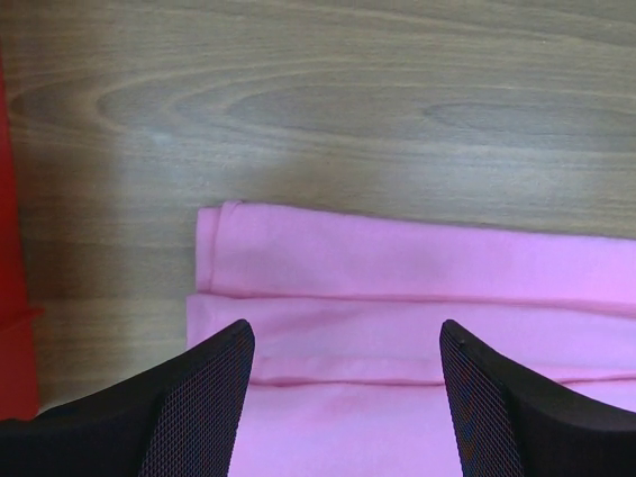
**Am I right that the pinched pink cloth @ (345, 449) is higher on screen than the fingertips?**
No.

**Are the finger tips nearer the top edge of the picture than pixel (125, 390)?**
Yes.

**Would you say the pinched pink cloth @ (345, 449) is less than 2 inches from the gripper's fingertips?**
No.

